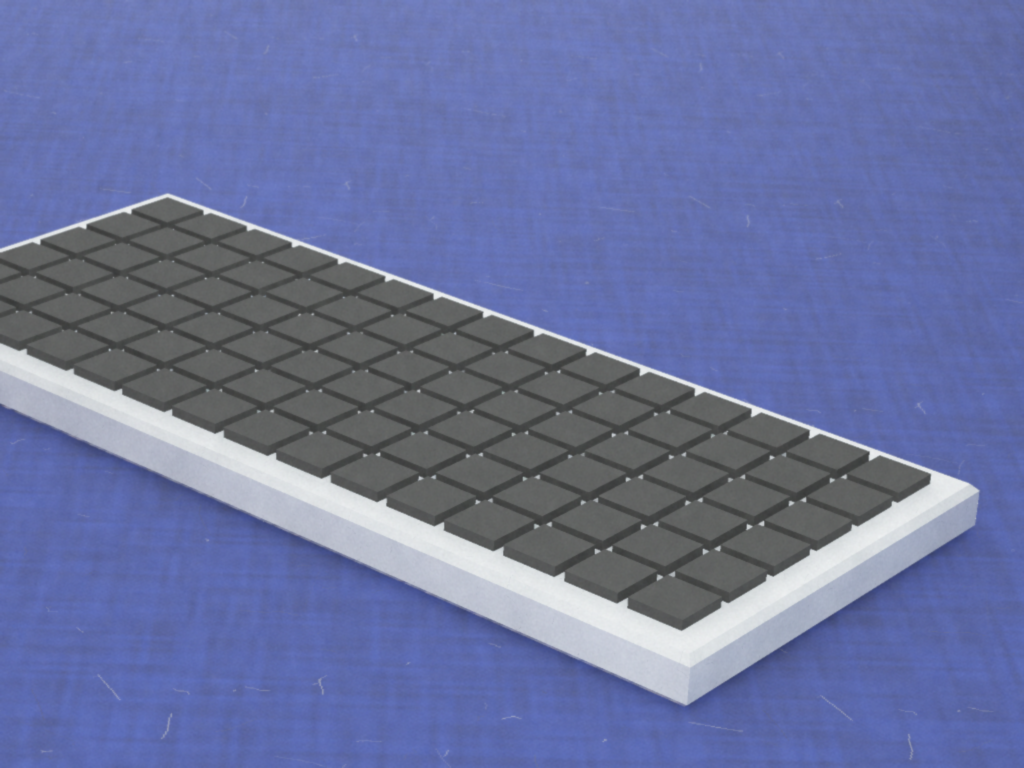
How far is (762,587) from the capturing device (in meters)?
0.69

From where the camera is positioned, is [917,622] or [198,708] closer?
[198,708]

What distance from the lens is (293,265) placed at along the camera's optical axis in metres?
0.86

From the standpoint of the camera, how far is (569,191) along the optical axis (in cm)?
97.8

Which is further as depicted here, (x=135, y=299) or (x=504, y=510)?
(x=135, y=299)

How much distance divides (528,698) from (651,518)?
0.07m

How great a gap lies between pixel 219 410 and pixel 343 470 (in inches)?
1.88

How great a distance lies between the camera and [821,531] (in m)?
0.71

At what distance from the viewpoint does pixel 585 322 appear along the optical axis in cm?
87.2

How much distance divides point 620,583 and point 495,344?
0.476 feet

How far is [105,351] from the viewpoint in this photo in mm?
794

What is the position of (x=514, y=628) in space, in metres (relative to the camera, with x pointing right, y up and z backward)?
(0.001, -0.059, -0.689)

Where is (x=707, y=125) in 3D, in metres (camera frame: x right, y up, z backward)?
(0.072, 0.095, -1.050)

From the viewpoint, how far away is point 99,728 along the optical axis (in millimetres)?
641

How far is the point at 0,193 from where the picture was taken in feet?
3.11

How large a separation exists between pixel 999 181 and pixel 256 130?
264 millimetres

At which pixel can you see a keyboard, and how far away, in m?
[458, 444], 0.750 m

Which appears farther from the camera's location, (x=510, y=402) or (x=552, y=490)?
(x=510, y=402)
